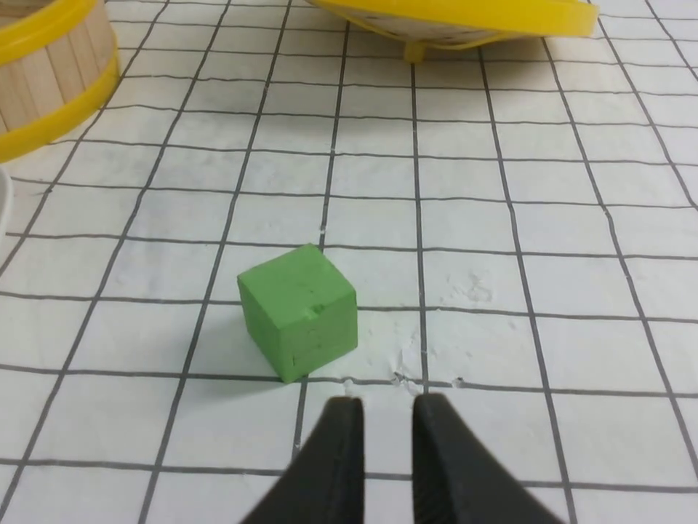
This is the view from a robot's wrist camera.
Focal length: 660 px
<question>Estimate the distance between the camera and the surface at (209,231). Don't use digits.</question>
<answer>thirty-three centimetres</answer>
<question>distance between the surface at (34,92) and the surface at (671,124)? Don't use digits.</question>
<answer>thirty-eight centimetres</answer>
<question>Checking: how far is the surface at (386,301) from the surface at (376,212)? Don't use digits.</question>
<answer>six centimetres</answer>
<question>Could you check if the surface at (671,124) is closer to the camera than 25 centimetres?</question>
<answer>no</answer>
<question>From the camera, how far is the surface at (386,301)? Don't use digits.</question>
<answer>thirty centimetres</answer>
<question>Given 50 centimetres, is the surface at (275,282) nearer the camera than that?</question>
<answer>yes</answer>
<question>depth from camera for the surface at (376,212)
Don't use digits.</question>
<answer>thirty-four centimetres</answer>
